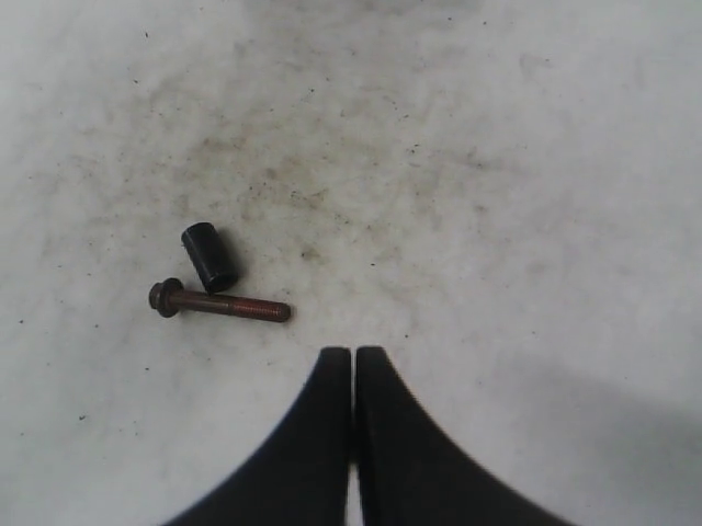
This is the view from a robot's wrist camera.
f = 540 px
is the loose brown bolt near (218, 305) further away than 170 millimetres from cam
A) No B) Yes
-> B
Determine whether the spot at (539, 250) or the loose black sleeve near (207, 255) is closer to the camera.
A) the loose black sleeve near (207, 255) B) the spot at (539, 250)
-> B
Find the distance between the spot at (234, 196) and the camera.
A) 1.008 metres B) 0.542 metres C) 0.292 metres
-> C
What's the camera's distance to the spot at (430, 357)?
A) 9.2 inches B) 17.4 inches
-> A
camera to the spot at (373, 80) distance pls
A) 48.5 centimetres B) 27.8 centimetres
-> B
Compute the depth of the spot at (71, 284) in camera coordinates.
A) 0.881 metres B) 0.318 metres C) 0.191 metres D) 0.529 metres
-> B
